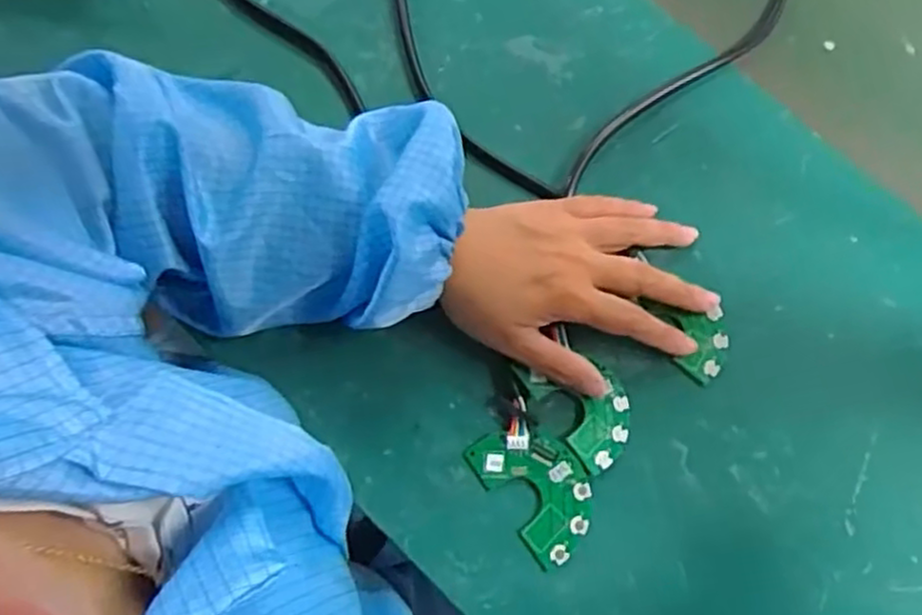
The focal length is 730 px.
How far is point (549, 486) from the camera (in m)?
0.365
